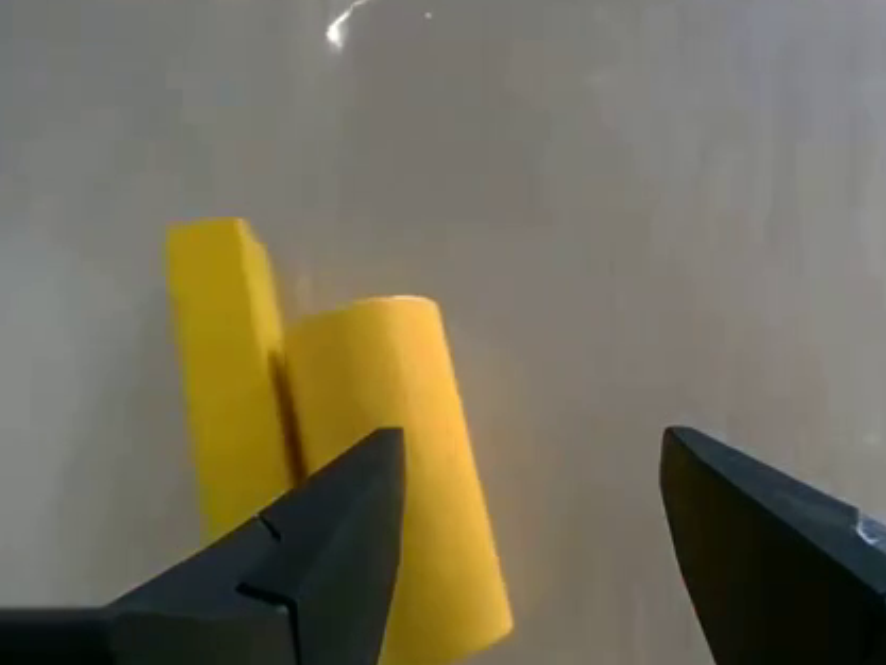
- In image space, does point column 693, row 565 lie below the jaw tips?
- yes
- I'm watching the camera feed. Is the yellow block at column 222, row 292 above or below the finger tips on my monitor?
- above
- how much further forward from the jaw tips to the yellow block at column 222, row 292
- about 2.0 centimeters
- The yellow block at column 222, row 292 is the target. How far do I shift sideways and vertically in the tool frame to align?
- left: 5.6 centimeters / up: 2.2 centimeters
